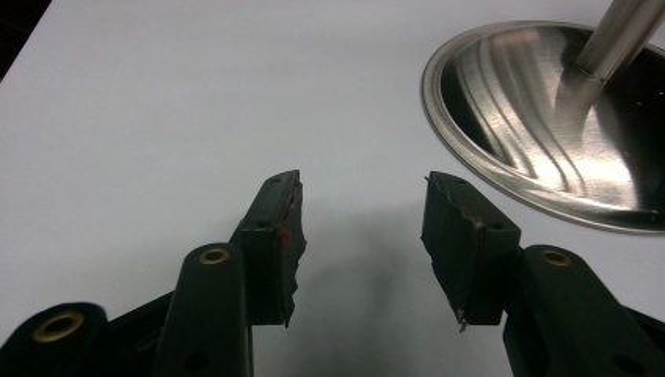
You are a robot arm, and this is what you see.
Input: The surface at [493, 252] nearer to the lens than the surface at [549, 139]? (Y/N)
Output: Y
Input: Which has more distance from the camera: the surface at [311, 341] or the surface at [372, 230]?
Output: The surface at [372, 230] is the farther one.
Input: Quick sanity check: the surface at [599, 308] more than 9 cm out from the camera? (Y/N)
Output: N
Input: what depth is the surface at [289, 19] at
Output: About 22.4 cm from the camera.
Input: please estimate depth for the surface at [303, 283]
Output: 11.7 cm.
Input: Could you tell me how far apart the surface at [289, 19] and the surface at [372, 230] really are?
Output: Roughly 16.4 cm.
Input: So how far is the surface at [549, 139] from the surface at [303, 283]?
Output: It comes to 12.3 cm.
